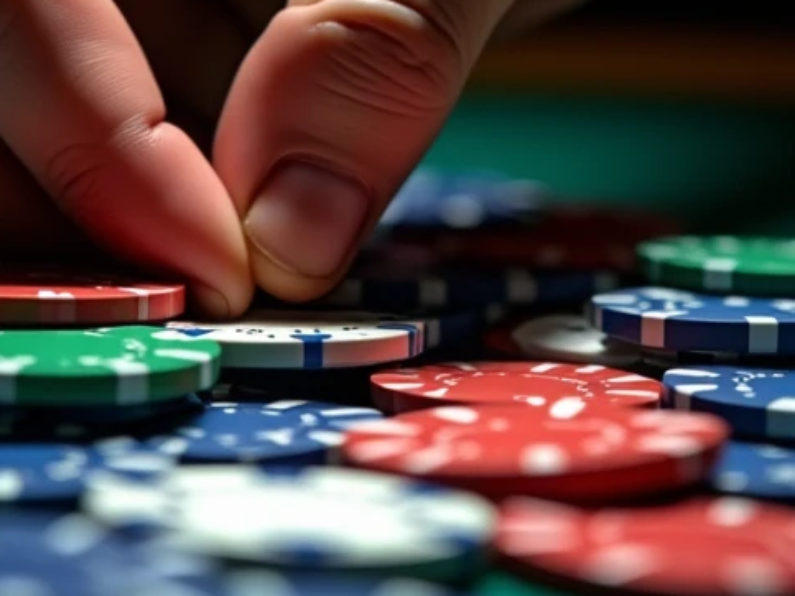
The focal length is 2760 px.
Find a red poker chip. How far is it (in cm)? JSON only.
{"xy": [540, 448], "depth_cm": 28.7}
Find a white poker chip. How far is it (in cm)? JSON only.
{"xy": [302, 516], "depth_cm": 26.1}
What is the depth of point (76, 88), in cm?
35.4
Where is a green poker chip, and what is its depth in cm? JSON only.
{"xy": [53, 364], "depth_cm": 30.3}
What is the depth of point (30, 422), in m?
0.306
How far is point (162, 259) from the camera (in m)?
0.358
